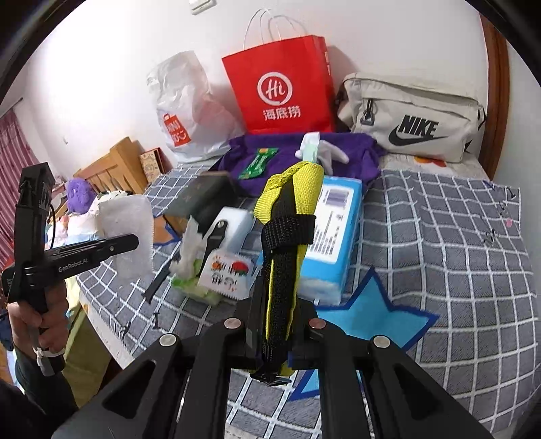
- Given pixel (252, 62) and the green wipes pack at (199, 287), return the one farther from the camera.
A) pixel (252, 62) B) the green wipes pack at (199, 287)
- A
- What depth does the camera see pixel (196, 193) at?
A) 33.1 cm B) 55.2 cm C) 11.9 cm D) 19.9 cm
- A
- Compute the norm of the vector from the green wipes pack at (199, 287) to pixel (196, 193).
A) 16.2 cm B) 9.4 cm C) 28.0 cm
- A
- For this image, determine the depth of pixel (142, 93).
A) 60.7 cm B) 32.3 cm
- A
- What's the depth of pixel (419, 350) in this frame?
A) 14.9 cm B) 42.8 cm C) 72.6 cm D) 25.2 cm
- A
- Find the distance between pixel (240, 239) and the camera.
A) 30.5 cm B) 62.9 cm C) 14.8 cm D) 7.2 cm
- A
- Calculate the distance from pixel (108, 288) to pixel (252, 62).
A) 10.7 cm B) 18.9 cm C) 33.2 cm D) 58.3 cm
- D
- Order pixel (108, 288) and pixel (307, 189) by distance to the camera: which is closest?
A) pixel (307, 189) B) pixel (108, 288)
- A
